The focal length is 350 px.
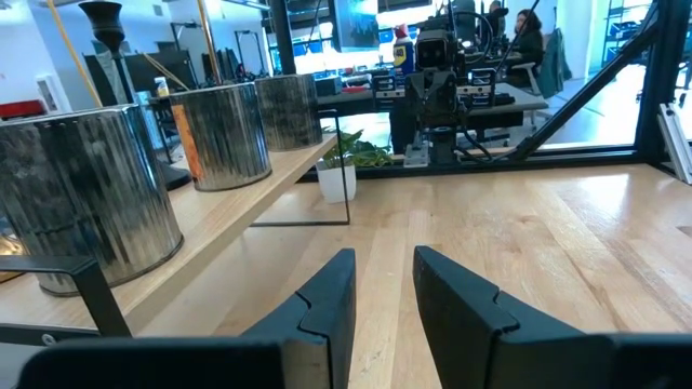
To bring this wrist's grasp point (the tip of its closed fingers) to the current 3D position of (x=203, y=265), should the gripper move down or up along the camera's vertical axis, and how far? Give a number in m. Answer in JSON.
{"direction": "down", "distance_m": 0.022}

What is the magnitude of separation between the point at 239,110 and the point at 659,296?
42.7cm

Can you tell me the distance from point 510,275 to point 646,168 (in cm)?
43.7

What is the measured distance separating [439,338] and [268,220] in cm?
56.3

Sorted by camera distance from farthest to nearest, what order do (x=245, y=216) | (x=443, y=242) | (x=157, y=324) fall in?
(x=443, y=242) → (x=157, y=324) → (x=245, y=216)

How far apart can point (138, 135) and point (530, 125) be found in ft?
3.51

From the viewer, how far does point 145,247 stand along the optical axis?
0.635ft

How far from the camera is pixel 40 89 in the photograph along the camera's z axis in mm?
5157

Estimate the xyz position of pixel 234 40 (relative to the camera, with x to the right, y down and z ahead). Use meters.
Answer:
(-1.658, -2.285, 5.029)

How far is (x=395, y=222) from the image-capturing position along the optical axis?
1.812ft

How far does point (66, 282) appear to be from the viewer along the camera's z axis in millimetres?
184

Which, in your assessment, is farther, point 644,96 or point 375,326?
point 644,96

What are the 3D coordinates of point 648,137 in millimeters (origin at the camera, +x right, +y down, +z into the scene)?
(543, -110, 628)

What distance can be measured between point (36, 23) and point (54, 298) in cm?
703.9

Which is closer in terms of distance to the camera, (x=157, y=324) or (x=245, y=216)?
(x=245, y=216)

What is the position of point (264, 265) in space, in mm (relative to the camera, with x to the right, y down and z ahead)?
(-116, 92, 480)

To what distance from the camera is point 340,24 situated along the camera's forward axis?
1.02 metres

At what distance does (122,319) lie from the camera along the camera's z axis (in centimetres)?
15.9

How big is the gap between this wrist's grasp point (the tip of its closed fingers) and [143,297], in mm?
135

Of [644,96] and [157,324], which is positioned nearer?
[157,324]

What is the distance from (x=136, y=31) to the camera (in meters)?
4.83

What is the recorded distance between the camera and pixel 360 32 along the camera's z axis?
46.51 inches

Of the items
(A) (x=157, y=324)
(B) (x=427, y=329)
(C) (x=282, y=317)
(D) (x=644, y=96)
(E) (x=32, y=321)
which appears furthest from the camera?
(D) (x=644, y=96)

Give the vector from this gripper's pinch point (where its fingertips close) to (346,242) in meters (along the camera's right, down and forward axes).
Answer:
(-0.013, 0.045, 0.399)

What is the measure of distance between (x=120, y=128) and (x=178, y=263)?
8.1 centimetres

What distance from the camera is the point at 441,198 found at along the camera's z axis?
2.016 feet

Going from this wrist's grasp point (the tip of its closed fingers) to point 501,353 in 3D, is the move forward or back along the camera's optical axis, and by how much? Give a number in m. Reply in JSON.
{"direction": "back", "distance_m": 0.053}
